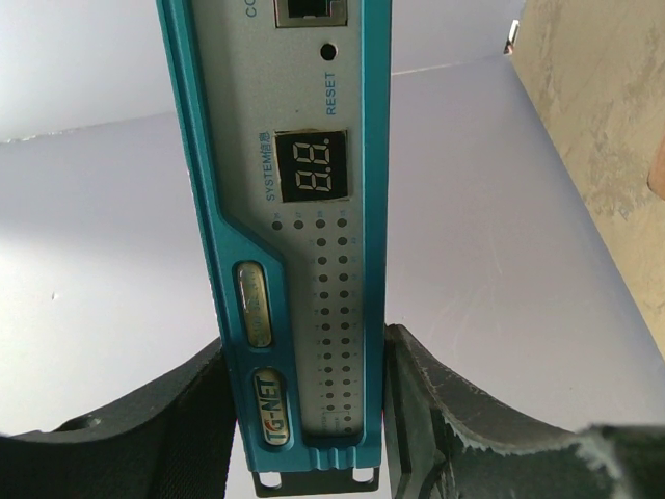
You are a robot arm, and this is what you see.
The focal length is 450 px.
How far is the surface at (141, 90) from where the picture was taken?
~684 mm
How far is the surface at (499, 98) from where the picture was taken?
~659 mm
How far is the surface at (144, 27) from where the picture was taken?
~598 mm
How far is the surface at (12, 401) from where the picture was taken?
~531 mm
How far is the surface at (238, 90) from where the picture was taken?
~89 mm
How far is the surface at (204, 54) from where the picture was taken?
~86 mm
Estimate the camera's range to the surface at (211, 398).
~93 mm
